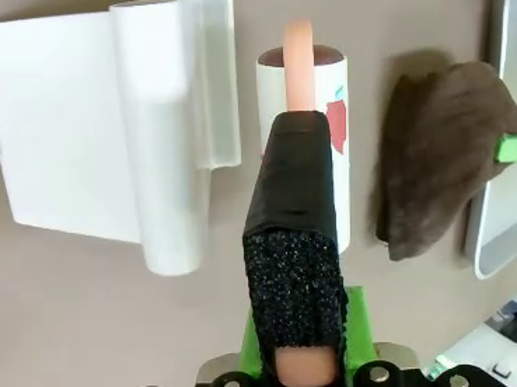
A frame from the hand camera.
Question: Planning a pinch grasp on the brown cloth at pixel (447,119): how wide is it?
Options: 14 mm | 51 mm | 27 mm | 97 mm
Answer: 97 mm

